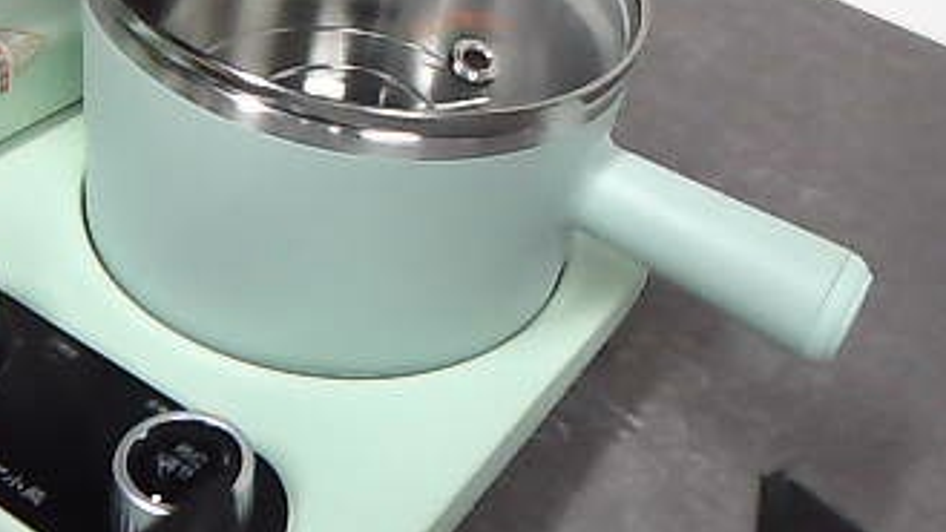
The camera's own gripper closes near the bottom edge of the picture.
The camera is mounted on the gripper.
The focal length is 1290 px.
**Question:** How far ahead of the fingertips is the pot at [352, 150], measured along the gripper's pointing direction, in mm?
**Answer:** Looks like 200 mm.

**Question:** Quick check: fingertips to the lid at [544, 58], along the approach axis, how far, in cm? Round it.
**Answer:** Roughly 28 cm.

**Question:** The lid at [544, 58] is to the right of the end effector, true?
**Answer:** Yes

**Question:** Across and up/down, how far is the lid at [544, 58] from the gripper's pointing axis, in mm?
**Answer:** It's 15 mm to the right and 27 mm down in the gripper's frame.

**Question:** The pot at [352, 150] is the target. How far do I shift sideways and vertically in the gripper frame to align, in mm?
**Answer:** To center the pot at [352, 150] on the tool axis, the gripper moves 36 mm to the left and 30 mm down.

